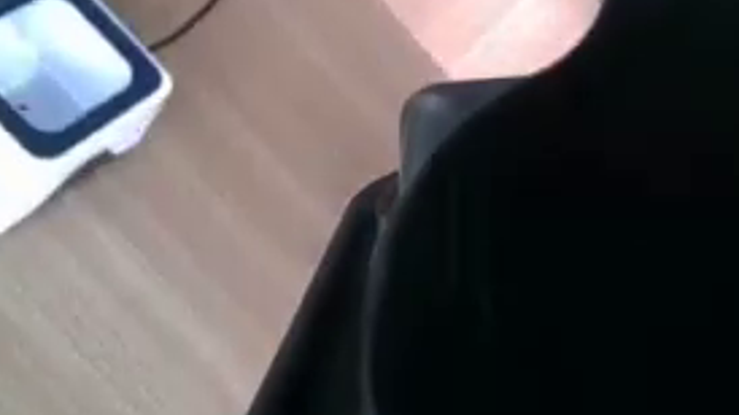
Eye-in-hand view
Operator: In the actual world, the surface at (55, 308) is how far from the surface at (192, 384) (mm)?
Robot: 75
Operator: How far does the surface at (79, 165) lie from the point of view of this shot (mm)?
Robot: 458
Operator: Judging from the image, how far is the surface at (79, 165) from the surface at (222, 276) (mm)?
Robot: 92
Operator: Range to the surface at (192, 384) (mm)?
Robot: 457
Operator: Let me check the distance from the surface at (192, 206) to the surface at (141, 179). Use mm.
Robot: 30
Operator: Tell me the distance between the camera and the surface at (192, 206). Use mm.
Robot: 498
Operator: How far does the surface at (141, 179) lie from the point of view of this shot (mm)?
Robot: 491
